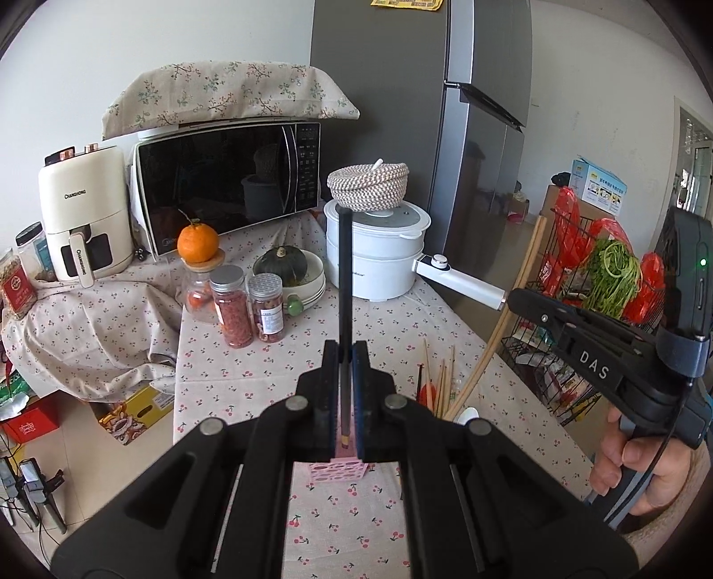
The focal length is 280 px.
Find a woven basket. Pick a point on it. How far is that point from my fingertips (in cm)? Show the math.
Where the fingertips would meet: at (344, 351), depth ≈ 13.1 cm
Woven basket: at (366, 184), depth ≈ 49.9 cm
Ahead = object depth - fingertip depth = 49.9 - 13.1 = 36.8 cm
Right of the fingertips ≈ 4.3 cm
Down from the fingertips ≈ -21.6 cm
Straight-line distance = sqrt(ahead^2 + right^2 + down^2) = sqrt(36.8^2 + 4.3^2 + (-21.6)^2) = 42.9 cm
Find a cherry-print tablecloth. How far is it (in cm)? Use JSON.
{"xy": [249, 377], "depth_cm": 41.2}
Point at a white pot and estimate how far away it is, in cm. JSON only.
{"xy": [376, 255], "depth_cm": 52.5}
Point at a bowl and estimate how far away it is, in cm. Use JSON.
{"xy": [313, 283], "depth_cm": 52.8}
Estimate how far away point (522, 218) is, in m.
2.21
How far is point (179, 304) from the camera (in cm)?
57.2
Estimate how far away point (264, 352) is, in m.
0.46
